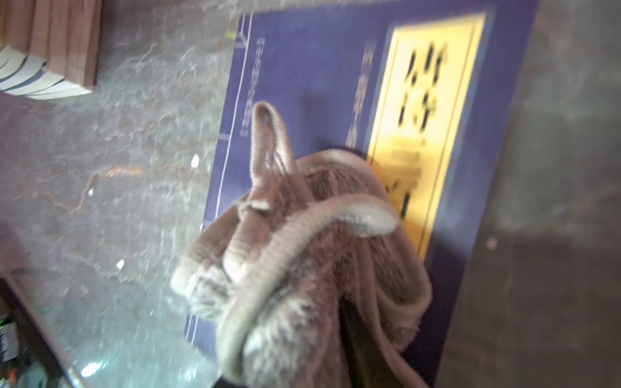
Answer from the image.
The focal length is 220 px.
fingertips to the book at pixel (391,81) along approach axis - 37 millimetres
Cam-frame end effector up/down to face the book at pixel (391,81) - up
the book at pixel (391,81) left-right relation to gripper - right
